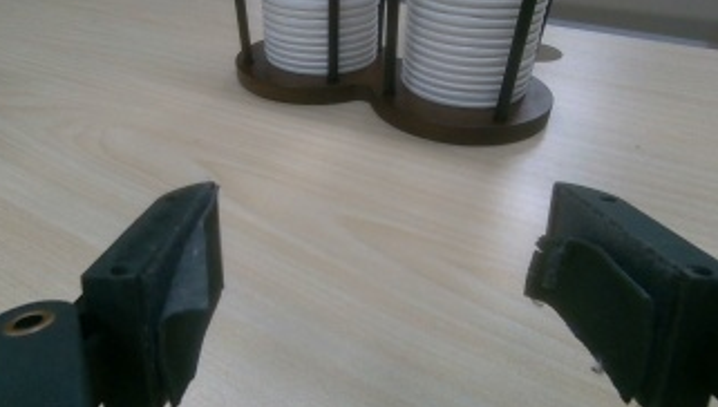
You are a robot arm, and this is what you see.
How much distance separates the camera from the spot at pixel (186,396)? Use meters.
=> 0.143 m
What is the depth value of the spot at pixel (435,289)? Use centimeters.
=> 17.8 cm
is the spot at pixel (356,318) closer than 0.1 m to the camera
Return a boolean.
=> false
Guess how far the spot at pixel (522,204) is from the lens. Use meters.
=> 0.219 m
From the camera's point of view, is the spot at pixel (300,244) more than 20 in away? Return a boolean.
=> false
